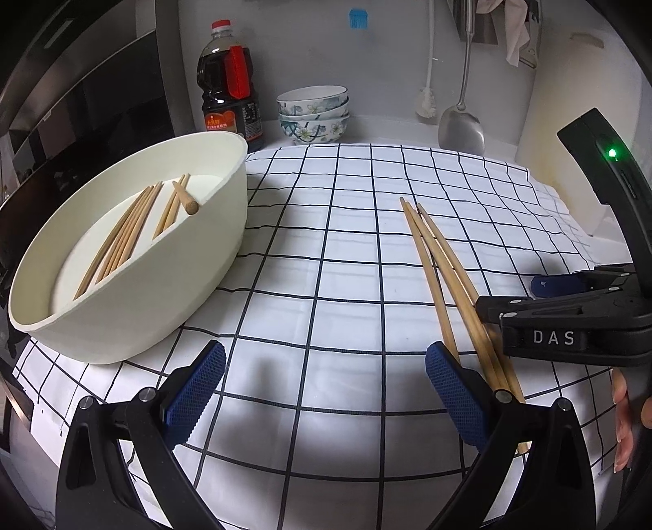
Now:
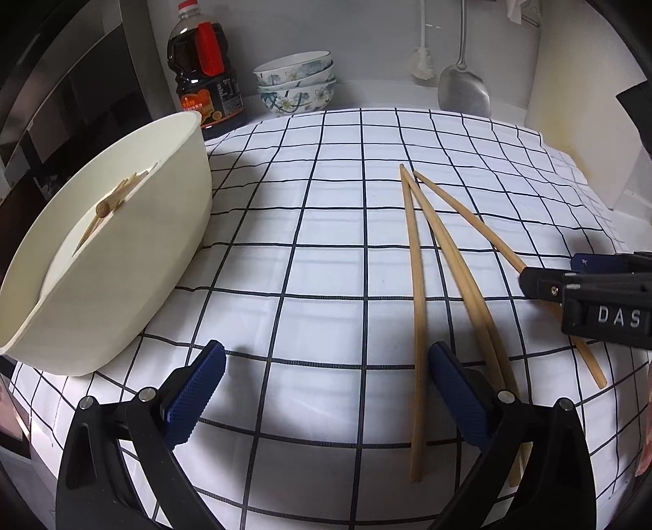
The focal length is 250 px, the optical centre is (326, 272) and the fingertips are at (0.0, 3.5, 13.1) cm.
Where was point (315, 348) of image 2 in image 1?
[346, 339]
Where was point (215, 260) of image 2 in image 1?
[252, 267]
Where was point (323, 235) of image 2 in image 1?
[345, 253]
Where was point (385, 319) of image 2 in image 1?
[399, 318]
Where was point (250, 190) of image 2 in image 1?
[277, 210]
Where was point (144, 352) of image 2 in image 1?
[184, 342]
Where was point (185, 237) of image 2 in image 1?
[232, 246]
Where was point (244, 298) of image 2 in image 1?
[282, 299]
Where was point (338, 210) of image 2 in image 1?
[355, 233]
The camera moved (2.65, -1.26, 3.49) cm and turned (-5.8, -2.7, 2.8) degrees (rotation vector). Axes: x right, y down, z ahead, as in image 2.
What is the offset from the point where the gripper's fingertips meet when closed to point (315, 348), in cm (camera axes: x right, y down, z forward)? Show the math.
Match in image 1: (346, 339)
Lens distortion: small
With the camera's turn undone = (346, 339) rotated by (5.8, 2.7, -2.8) degrees = (360, 311)
Shift in x = 360 − 315 = 45 px
Pixels from centre = 360 − 326 = 34 px
Depth = (focal length × move right − pixels from centre × move ahead) / shift = (250 × 2.65 − 34 × 3.49) / 45 = (662.5 − 118.66) / 45 = 543.84 / 45 = 12.1 cm
Right of the camera = (x − centre x) × depth / focal length = (315 − 326) × 12.1 / 250 = -0.5 cm
Down from the camera = (y − centre y) × depth / focal length = (348 − 272) × 12.1 / 250 = 3.7 cm
Offset = (right, down, depth) − fingertips = (-0.5, 3.7, 12.1) − (0.0, 3.5, 13.1) = (-0.5, 0.2, -1.0) cm
Between the fingers? yes
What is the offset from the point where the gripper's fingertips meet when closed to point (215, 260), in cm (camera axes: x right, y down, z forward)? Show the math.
Match in image 1: (252, 267)
Lens distortion: too large to triangulate
Depth ≈ 16.1 cm
Right of the camera ≈ -7.7 cm
Down from the camera ≈ -0.9 cm
Offset = (right, down, depth) − fingertips = (-7.7, -0.9, 16.1) − (0.0, 3.5, 13.1) = (-7.7, -4.4, 3.0) cm
Between the fingers? no
